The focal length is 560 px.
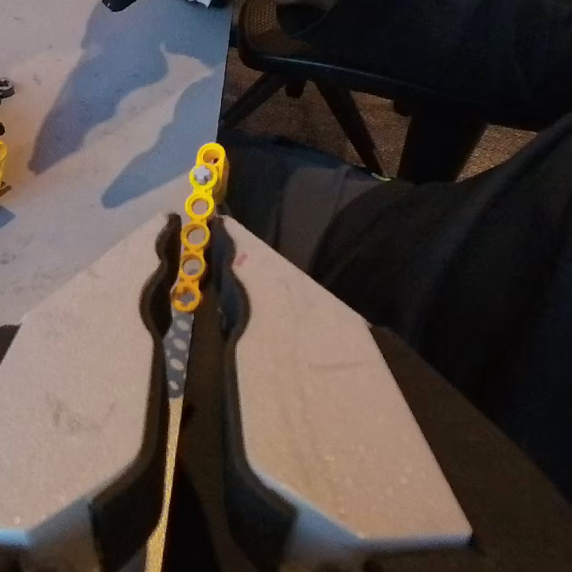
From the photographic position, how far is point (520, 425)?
15.7 cm

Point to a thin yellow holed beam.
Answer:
[201,205]

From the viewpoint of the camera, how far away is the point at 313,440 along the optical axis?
77mm

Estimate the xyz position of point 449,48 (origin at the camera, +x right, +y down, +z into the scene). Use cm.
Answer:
(8.5, -13.0, 32.1)

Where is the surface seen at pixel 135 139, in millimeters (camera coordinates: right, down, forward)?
(-62, -59, 216)

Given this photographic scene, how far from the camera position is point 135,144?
21.5 cm

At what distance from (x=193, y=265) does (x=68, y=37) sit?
0.167m

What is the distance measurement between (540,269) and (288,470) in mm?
130

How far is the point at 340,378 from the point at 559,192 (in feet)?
0.448

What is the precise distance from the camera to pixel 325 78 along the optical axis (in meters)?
0.354

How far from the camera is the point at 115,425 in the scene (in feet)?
0.245

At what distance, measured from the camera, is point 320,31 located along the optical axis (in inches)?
12.02

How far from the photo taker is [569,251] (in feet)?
0.562

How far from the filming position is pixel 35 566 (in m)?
0.059
